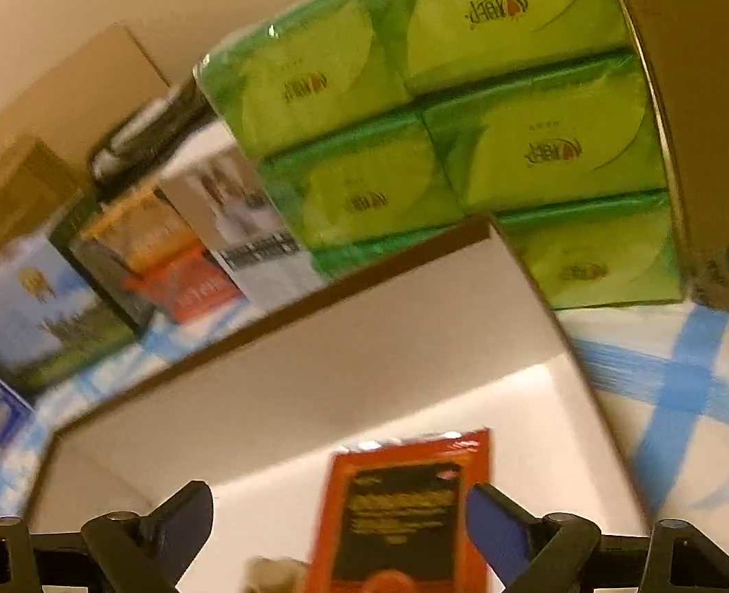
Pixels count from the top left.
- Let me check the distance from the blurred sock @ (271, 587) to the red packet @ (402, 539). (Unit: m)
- Approximately 0.084 m.
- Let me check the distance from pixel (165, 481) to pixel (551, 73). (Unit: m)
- Approximately 0.388 m.
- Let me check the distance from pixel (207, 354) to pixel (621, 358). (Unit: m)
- Approximately 0.250 m.
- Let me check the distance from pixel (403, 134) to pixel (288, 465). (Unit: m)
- Approximately 0.239 m.
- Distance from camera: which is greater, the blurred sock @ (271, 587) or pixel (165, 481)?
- Pixel (165, 481).
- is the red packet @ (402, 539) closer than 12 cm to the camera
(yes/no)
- No.
